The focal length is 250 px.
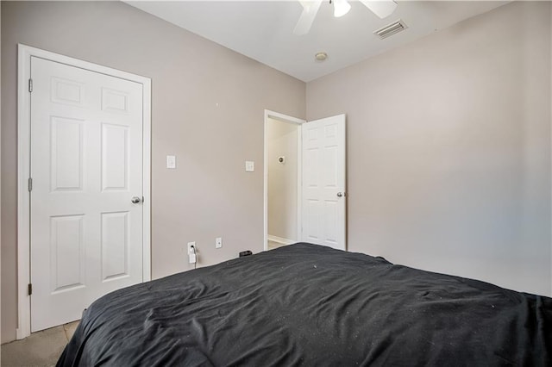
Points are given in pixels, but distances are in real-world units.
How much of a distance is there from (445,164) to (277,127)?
2724 mm

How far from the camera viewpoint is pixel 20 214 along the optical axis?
5.78 ft

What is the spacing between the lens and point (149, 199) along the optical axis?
7.70 ft

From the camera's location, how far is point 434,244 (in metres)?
2.65

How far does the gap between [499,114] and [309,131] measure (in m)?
2.15

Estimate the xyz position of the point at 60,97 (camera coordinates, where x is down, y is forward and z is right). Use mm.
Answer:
(-667, 1924, -1672)

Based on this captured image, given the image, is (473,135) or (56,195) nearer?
(56,195)

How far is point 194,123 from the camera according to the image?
2.67 metres

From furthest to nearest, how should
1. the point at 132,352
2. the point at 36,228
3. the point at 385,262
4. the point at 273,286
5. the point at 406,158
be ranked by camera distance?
the point at 406,158, the point at 36,228, the point at 385,262, the point at 273,286, the point at 132,352

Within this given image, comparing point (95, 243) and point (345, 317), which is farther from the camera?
point (95, 243)

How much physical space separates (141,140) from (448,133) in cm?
305

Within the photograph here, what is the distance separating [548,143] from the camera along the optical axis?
2.04 meters

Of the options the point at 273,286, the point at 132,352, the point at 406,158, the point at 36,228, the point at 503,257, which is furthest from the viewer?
the point at 406,158

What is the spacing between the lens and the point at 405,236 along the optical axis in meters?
2.86

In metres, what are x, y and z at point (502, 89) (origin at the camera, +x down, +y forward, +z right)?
(-0.86, 2.26, 2.07)

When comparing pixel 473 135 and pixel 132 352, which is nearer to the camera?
pixel 132 352

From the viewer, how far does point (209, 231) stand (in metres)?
2.78

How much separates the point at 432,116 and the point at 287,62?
73.9 inches

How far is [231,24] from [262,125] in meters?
1.19

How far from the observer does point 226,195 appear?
295cm

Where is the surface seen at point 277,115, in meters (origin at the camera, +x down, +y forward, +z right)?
(-0.97, 3.49, 0.02)

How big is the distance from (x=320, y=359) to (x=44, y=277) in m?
2.23

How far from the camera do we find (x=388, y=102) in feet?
9.88
